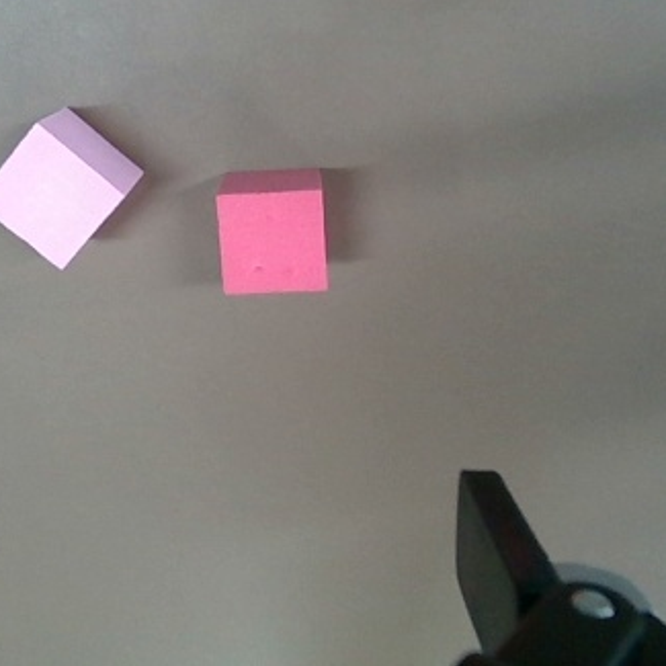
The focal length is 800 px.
Input: Please find the distance between the red block and the gripper's fingertips.
(A) 20.4 in
(B) 11.4 in
Output: B
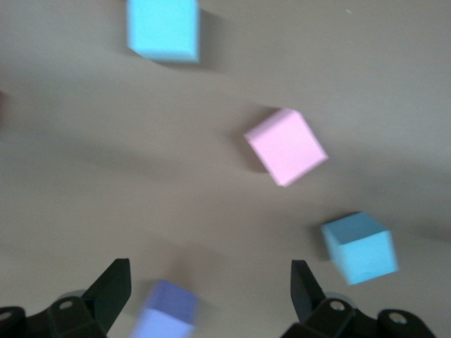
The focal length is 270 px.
Input: Please find the distance between the purple block at 165,317 and the gripper's fingertips.
(A) 9.1 in
(B) 35.6 in
(C) 18.0 in
Output: A
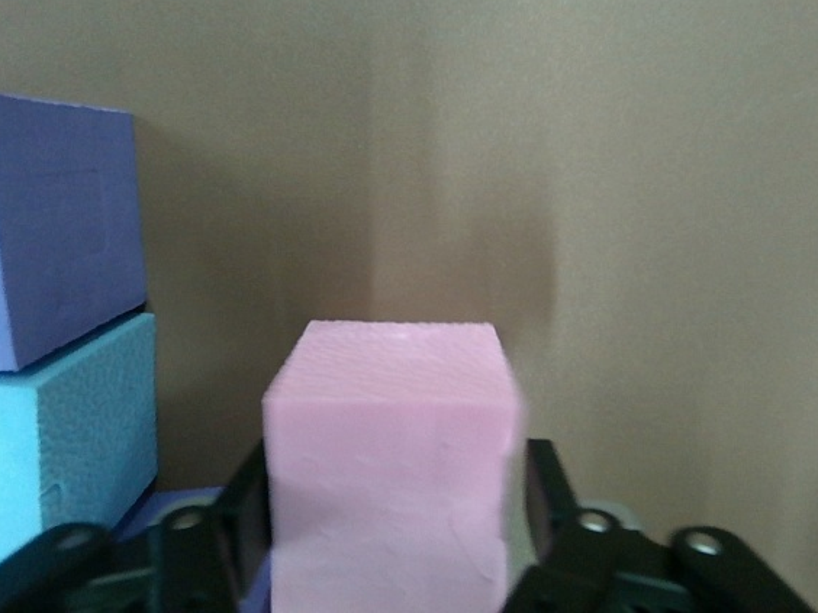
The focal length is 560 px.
Input: Please find the distance between the purple block at 54,229 and the gripper's fingertips.
(A) 2.9 in
(B) 4.5 in
(C) 1.8 in
(D) 7.1 in
Output: B
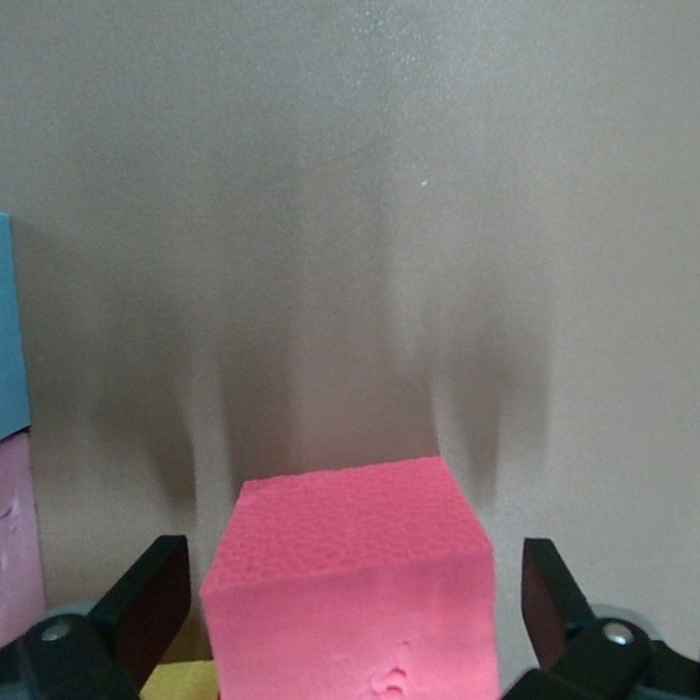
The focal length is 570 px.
Input: Please find the distance between the pink block at 346,584 and the gripper's fingertips.
(A) 1.1 in
(B) 2.2 in
Output: B
